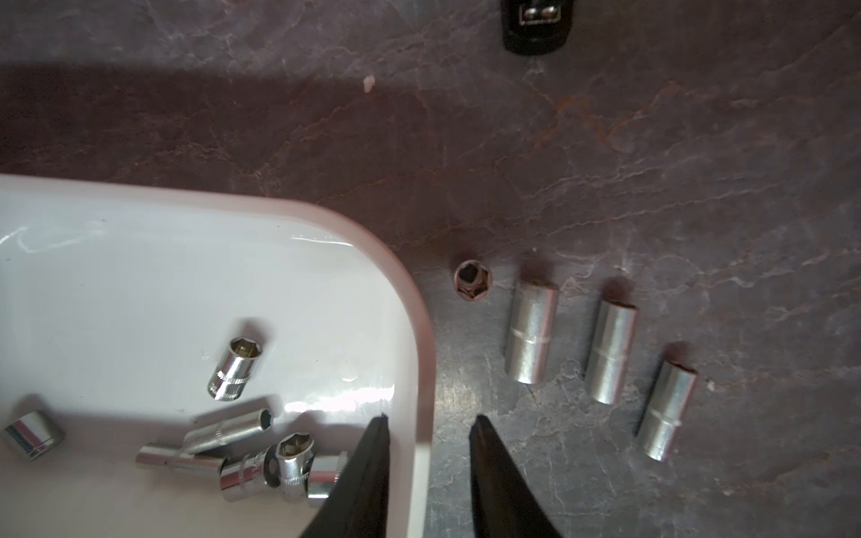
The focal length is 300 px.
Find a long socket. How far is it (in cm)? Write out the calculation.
Position in the image: (617, 316)
Opposite edges: (600, 402), (620, 303)
Size in pixels = sqrt((620 - 600)^2 + (402 - 303)^2) = 101 px
True size ≈ 4.8 cm
Depth = focal length * true size / size in pixels = 300 * 4.8 / 101 = 14.3 cm
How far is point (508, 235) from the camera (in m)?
0.155
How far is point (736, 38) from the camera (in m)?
0.140
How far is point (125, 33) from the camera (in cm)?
14.4
